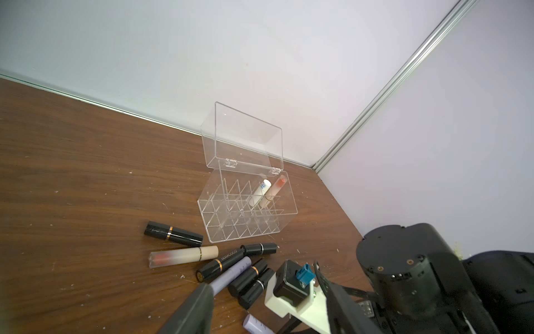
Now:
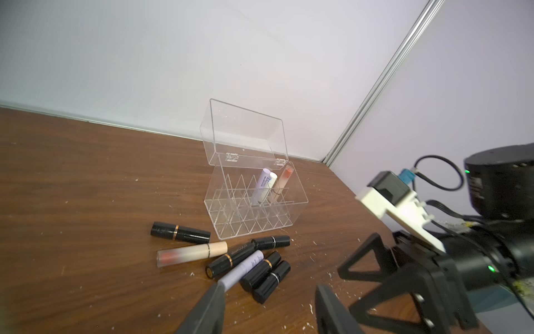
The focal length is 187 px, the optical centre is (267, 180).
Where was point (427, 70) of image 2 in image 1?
[420, 99]
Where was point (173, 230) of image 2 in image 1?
[167, 232]
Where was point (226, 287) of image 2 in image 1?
[214, 292]
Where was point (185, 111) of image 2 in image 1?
[184, 102]
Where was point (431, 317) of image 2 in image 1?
moved
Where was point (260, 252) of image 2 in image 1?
[249, 259]
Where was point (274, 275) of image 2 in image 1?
[260, 282]
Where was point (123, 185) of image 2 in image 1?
[116, 177]
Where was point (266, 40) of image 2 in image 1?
[276, 45]
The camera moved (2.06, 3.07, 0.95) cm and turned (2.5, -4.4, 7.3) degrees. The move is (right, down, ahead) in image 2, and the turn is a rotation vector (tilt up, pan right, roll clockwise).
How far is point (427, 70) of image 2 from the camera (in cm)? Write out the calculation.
Match in image 1: (420, 99)
Lens distortion: small, but non-square pixels can throw off triangulation
Estimated depth ≈ 61.2 cm
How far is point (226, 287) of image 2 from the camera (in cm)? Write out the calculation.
Match in image 1: (214, 292)
Lens distortion: small, but non-square pixels can throw off triangulation
Estimated depth ≈ 24.8 cm
